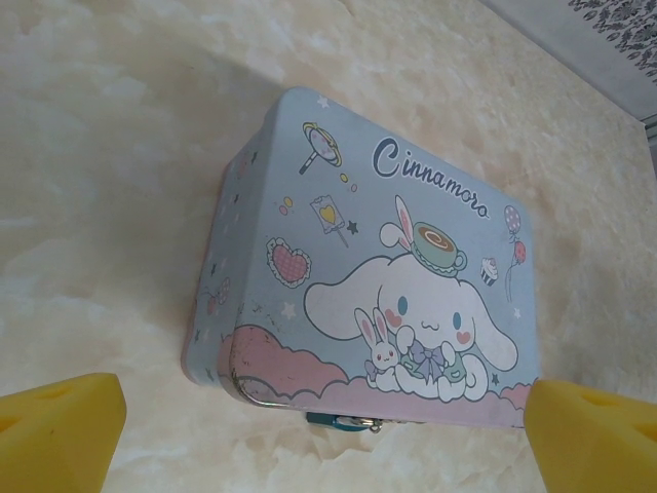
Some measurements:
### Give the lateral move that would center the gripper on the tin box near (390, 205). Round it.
In the left-right direction, the tin box near (390, 205) is displaced from the claw by 3 cm right.

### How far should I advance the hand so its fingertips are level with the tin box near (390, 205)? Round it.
Along the gripper's pointing direction, the tin box near (390, 205) lies ahead of the fingertips by 10 cm.

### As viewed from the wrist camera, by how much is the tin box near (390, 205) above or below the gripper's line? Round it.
The vertical component of the tin box near (390, 205)'s offset from the gripper axis, in the wrist image, is 1 cm up.

